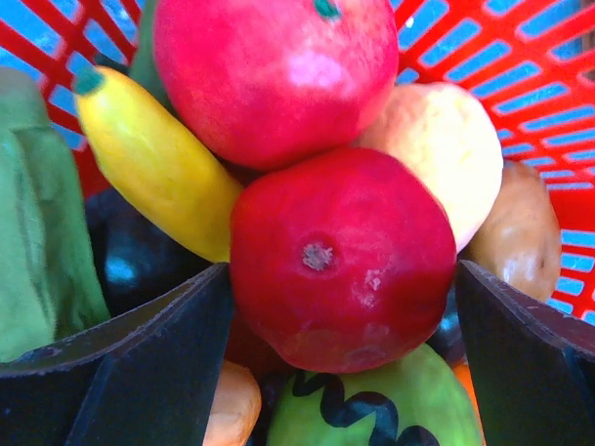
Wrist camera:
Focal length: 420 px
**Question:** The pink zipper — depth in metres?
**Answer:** not found

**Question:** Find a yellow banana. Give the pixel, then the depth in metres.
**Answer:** (152, 160), 0.126 m

